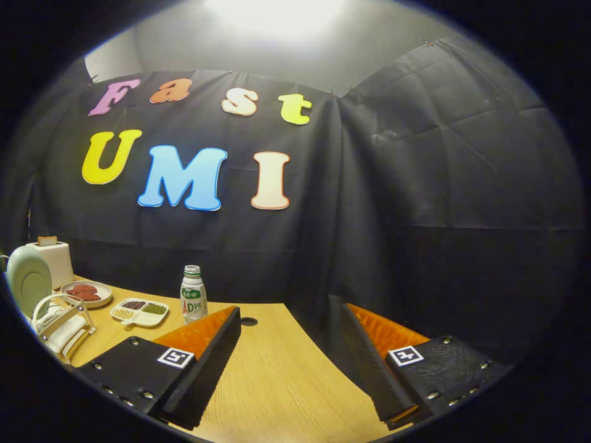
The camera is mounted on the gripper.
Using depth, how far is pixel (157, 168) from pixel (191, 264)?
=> 501mm
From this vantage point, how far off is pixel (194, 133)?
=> 766mm
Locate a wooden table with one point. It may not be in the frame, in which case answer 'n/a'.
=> (275, 375)
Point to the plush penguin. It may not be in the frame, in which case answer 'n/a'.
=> n/a
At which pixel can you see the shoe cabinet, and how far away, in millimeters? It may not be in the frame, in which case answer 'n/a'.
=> n/a
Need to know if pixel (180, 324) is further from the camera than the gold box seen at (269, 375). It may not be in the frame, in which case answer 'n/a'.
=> n/a
